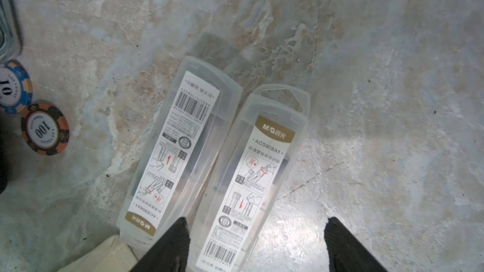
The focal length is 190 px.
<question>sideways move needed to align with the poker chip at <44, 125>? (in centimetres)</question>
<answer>left 16.9 cm</answer>
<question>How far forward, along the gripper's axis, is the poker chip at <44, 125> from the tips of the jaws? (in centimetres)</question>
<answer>7.2 cm</answer>
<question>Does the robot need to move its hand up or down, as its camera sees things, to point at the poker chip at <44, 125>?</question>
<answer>up</answer>
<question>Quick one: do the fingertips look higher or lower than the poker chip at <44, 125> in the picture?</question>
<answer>lower</answer>
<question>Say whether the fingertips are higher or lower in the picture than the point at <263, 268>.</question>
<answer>higher</answer>
